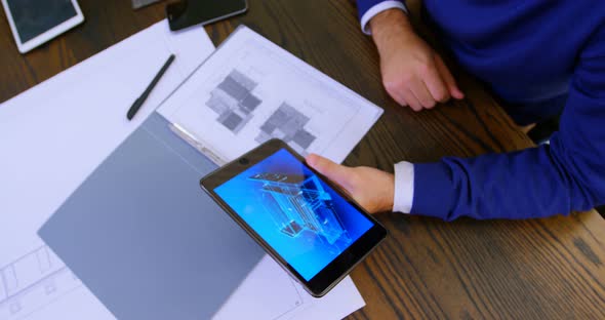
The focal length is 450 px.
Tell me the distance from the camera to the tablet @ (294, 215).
59.6 cm
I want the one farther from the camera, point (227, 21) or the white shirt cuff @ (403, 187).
Point (227, 21)
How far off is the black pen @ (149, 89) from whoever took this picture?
74.0 cm
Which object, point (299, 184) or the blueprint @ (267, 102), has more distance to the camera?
The blueprint @ (267, 102)
